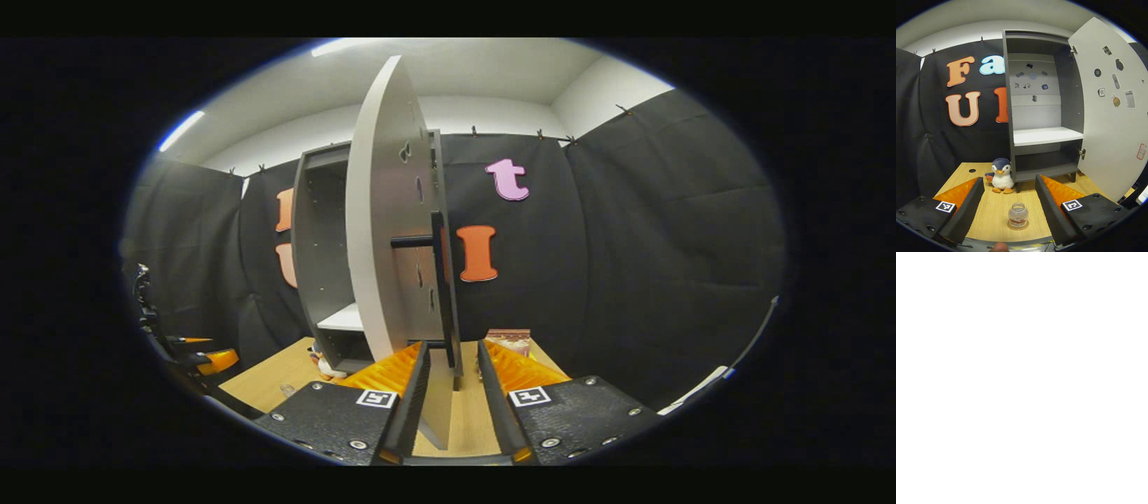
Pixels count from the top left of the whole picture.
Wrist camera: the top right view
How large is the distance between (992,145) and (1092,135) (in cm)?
78.6

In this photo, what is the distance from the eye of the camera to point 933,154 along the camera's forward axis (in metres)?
0.79

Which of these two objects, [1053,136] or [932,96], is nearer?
[1053,136]

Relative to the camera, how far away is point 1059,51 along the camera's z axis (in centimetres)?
58.6

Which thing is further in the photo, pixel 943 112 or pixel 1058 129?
pixel 943 112

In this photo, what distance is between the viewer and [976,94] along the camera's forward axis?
85.5 centimetres

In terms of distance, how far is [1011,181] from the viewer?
0.56m

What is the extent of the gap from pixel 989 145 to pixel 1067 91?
0.78 metres

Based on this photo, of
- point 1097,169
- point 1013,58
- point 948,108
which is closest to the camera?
point 1097,169

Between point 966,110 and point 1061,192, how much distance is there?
3.138ft

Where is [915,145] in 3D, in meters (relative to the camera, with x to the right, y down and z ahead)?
(-0.886, 0.186, 0.622)

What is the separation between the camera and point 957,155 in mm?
944

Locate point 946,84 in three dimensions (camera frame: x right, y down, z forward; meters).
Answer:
(-0.691, -0.442, 0.806)

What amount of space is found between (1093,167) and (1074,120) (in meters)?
0.32

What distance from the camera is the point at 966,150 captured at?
93.8cm

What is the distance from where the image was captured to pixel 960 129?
89.1 centimetres

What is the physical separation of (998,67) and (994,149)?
82.9 cm

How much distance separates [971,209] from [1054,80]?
2.836 feet

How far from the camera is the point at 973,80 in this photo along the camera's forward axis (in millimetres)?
841

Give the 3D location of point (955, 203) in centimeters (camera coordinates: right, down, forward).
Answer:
(-5.9, 8.3, 6.7)

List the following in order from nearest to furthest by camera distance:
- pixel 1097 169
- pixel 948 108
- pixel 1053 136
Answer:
pixel 1097 169, pixel 1053 136, pixel 948 108

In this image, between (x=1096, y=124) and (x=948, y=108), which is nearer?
(x=1096, y=124)

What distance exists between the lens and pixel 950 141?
904mm
